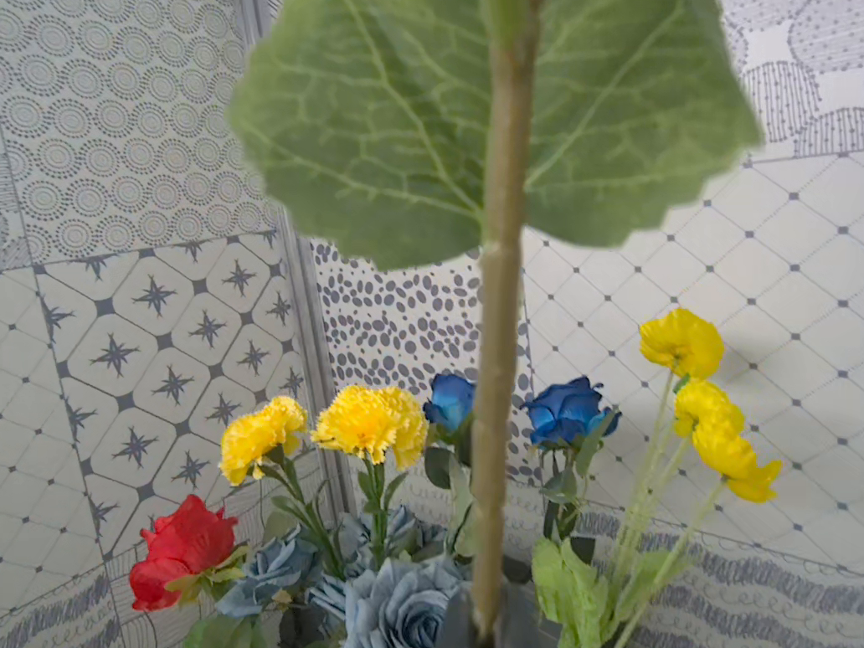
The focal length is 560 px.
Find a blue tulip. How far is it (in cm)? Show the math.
Position in the image: (565, 411)
Opposite edges: (530, 438), (597, 389)
Size in the image = √((597 - 530)² + (438 - 389)²) = 83 px
Actual size ≈ 6.1 cm
Distance = focal length × actual size / size in the image = 560 × 6.1 / 83 = 41.2 cm
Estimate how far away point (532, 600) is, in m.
0.661
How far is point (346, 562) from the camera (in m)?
0.454
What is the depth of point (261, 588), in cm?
42.0
